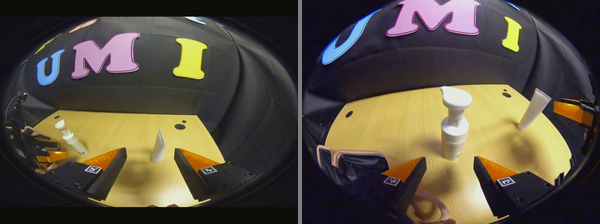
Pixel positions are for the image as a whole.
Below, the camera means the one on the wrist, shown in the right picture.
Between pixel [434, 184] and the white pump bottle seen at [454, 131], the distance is 16 centimeters.
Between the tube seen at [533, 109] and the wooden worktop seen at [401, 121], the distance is 44 centimeters.
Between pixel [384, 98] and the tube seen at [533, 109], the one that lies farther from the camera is pixel [384, 98].
